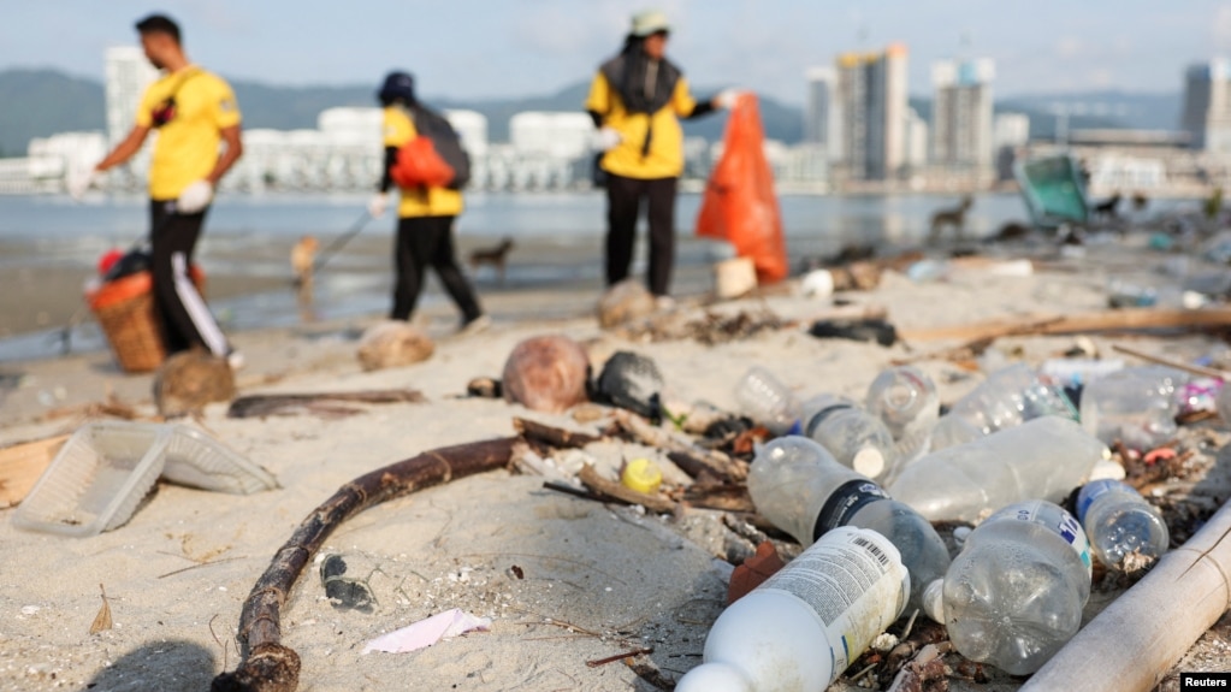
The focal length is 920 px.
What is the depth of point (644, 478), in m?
2.71
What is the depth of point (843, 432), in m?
2.71
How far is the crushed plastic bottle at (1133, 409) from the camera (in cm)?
328.1
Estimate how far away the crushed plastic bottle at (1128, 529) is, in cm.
217.8
